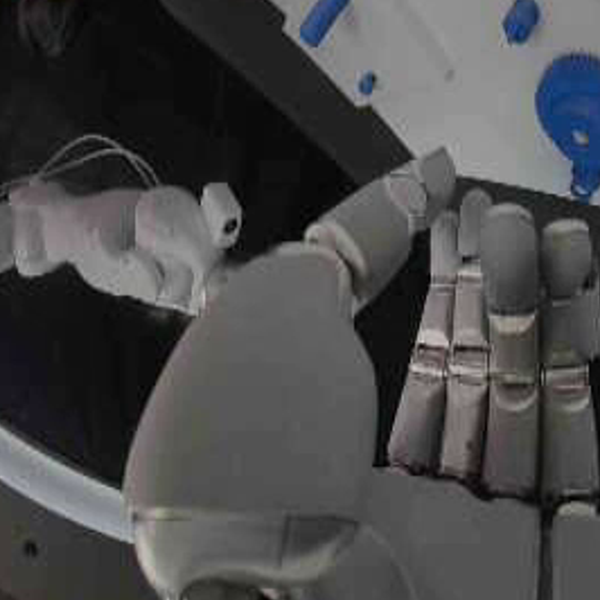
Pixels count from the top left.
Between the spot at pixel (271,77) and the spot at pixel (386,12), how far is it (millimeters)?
377

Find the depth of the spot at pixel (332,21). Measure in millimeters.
164

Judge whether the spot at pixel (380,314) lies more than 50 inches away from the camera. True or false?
false

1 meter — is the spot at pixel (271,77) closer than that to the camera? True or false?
true

